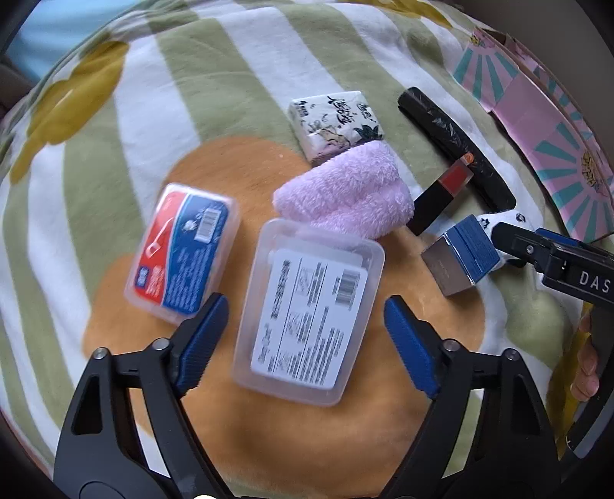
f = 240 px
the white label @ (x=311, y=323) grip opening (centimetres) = 4.0
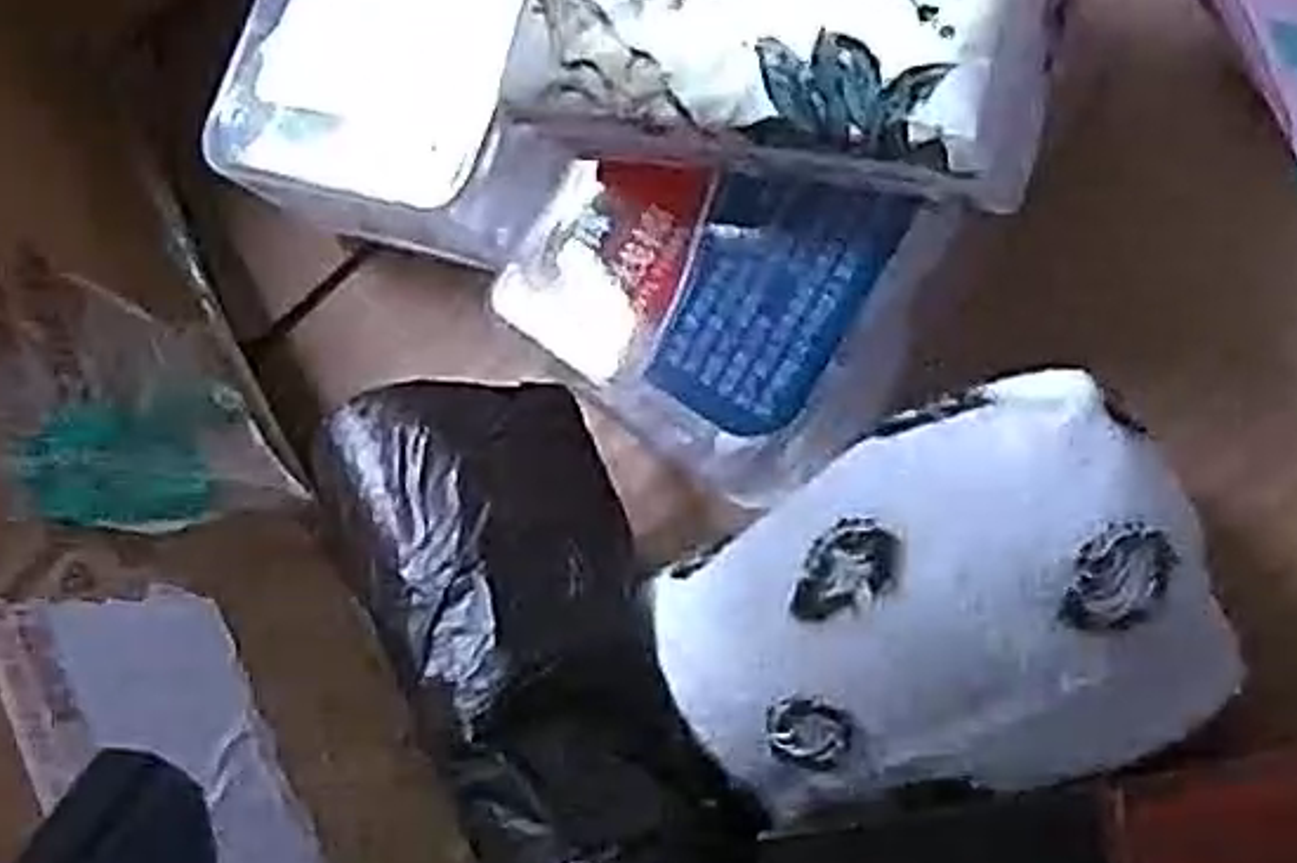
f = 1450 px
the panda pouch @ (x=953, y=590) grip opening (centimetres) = 4.1
